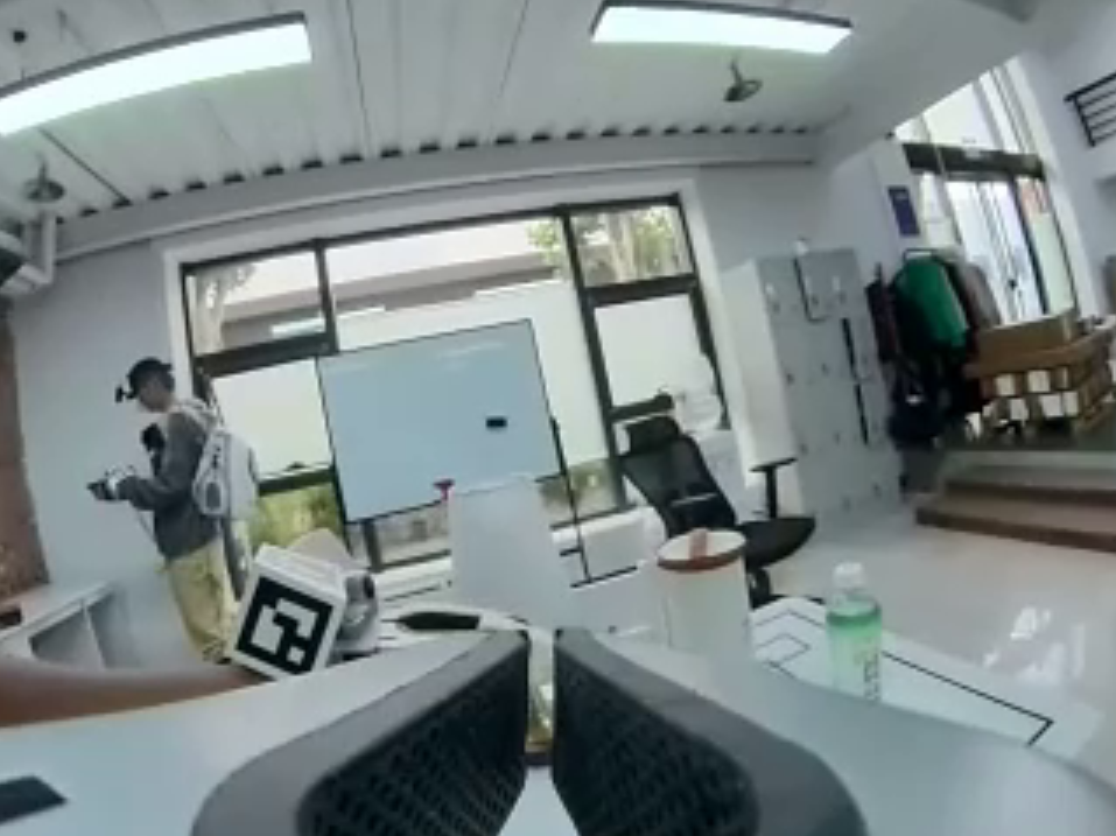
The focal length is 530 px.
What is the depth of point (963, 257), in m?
3.668
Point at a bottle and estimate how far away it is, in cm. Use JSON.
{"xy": [855, 617], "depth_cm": 49.2}
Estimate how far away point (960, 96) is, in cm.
480.7
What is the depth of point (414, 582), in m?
3.004
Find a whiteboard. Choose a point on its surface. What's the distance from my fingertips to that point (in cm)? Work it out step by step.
Where the fingertips would meet: pixel (493, 625), depth: about 10.7 cm
Whiteboard: pixel (442, 407), depth: about 281.2 cm
Forward = object depth - fingertip depth = 281.2 - 10.7 = 270.5 cm
Right of the fingertips: about -44.4 cm
Down from the fingertips: about 11.7 cm
Straight-line distance = sqrt(forward^2 + right^2 + down^2) = sqrt(270.5^2 + (-44.4)^2 + 11.7^2) = 274.4 cm
